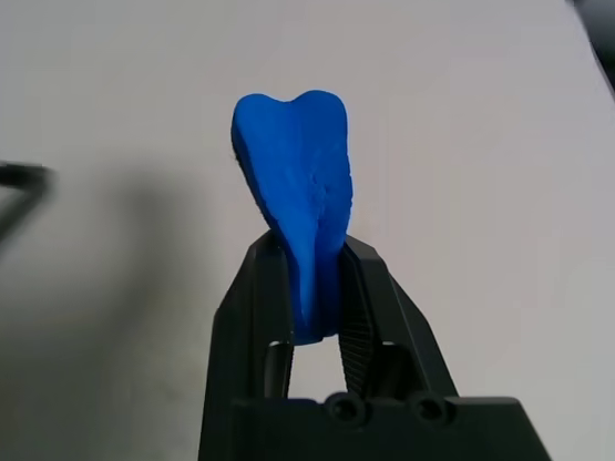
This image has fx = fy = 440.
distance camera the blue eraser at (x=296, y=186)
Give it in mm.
117 mm
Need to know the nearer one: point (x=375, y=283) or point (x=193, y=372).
Point (x=375, y=283)
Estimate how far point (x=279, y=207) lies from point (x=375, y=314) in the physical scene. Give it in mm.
37 mm
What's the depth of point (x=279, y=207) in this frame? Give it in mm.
113 mm
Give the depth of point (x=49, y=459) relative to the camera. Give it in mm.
176 mm
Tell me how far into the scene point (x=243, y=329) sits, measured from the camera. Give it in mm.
91 mm
